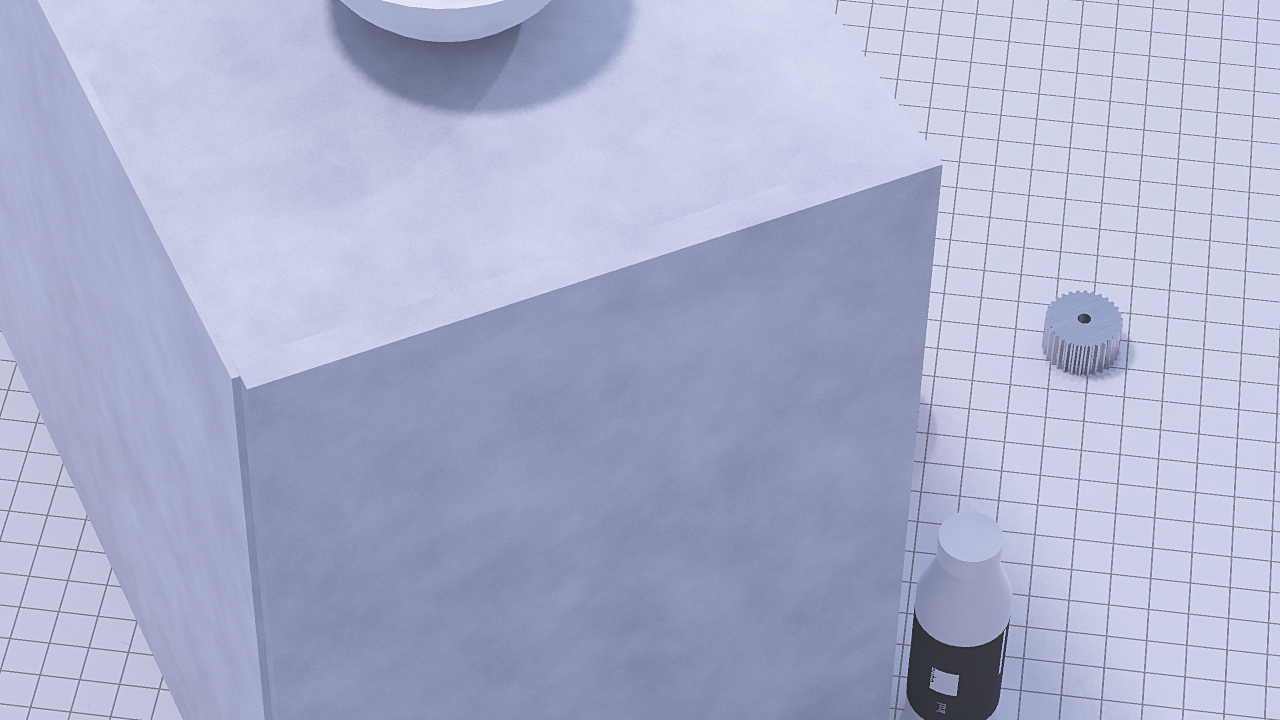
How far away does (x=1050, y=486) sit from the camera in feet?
6.665

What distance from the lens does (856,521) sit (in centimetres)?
178.8

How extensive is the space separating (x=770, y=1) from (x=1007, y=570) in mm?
413

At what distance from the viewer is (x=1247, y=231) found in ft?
7.059

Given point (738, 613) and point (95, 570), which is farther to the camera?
point (95, 570)

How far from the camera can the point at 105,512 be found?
1954mm

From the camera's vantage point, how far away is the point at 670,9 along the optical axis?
1.693 meters

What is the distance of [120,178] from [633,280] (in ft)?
0.714

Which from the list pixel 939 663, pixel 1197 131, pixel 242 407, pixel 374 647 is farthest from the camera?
pixel 1197 131

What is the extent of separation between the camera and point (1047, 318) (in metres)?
2.077

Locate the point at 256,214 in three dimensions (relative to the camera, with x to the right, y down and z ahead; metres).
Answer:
(-0.154, -0.058, 1.611)

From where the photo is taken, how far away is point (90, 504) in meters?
1.991

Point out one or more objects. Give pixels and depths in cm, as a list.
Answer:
- bottle (960, 624): 185.2 cm

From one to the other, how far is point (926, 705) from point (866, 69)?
37.2cm

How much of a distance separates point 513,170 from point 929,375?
19.75 inches

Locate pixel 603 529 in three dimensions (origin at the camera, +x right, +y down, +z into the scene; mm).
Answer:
(-16, 72, 1711)

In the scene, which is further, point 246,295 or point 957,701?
point 957,701

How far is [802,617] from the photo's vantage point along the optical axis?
1823mm
